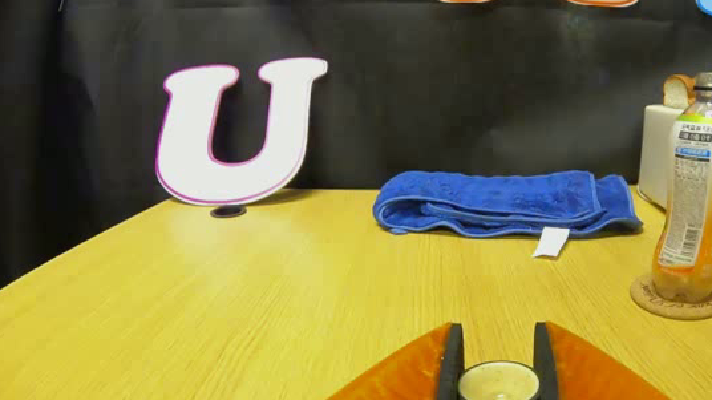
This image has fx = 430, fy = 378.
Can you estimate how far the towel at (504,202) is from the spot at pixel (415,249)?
~13.6cm
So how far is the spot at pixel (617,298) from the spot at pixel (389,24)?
It's about 54.5cm.
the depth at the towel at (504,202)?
The towel at (504,202) sits about 49.3cm away.
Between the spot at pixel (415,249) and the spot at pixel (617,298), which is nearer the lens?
The spot at pixel (617,298) is nearer.
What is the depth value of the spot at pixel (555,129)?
Estimated at 60.6cm.
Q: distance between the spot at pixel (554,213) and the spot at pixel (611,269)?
Just about 14.0cm.
